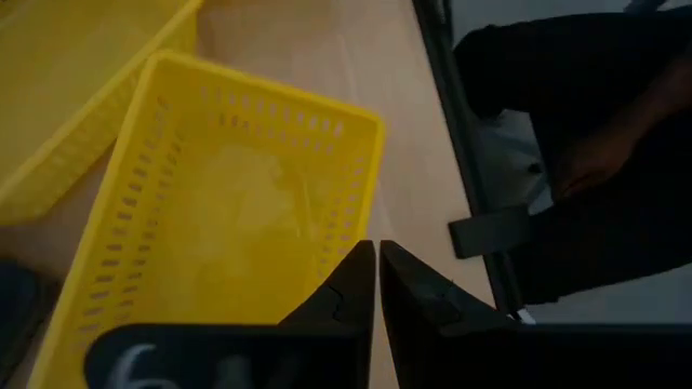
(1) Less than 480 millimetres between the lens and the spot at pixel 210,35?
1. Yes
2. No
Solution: 1. Yes
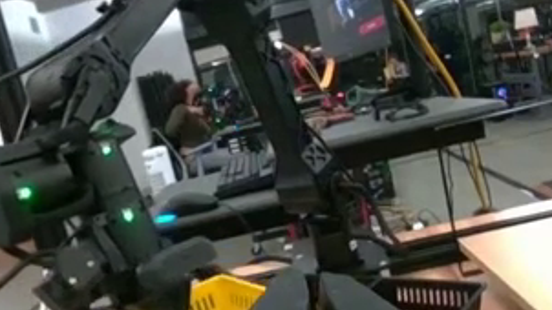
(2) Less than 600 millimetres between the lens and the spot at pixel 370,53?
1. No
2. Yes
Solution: 1. No
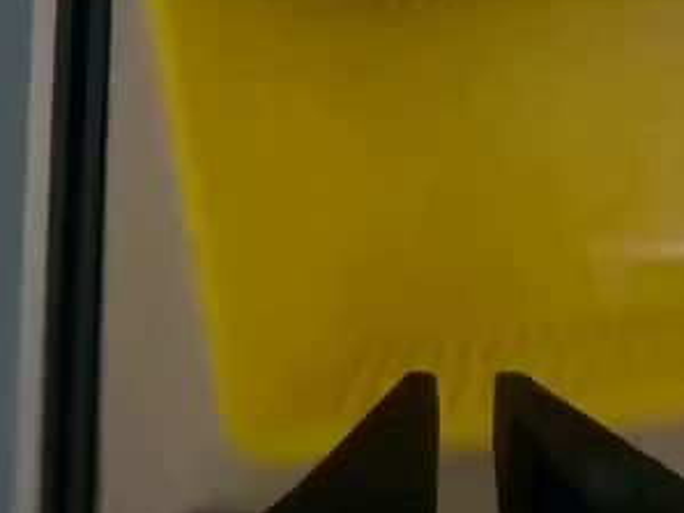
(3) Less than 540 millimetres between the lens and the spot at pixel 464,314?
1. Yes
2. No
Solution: 1. Yes
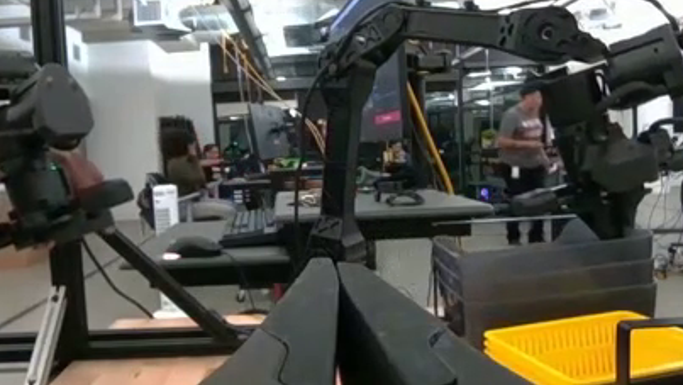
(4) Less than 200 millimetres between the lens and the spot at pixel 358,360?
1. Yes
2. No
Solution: 1. Yes
